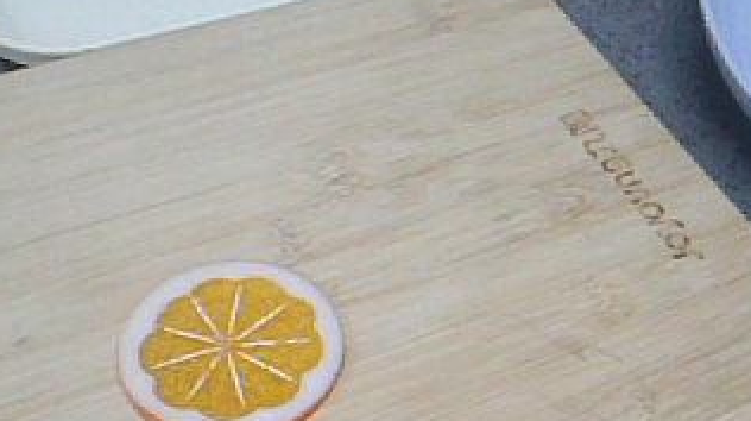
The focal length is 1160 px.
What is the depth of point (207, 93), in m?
0.37
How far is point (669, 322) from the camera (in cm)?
32.3
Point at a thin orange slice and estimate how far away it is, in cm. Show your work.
Location: (234, 346)
Edges: (120, 352), (343, 352)
Apparent size = 343 − 120 = 223 px
True size ≈ 5.7 cm
Depth = focal length × true size / apparent size = 1160 × 5.7 / 223 = 29.7 cm
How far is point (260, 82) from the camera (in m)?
0.37
